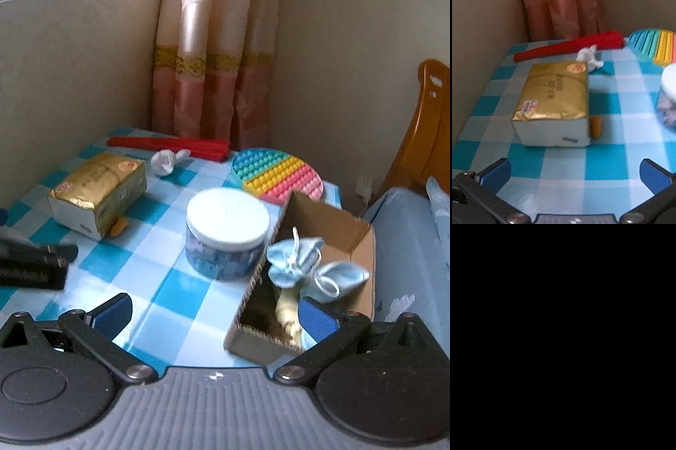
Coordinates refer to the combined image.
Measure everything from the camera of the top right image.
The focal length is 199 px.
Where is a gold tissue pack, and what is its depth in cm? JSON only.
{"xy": [555, 97], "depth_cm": 25.9}
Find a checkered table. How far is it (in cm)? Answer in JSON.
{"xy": [604, 161], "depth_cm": 25.5}
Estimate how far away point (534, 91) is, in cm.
27.2
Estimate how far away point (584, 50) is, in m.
0.398
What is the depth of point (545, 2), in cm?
57.8
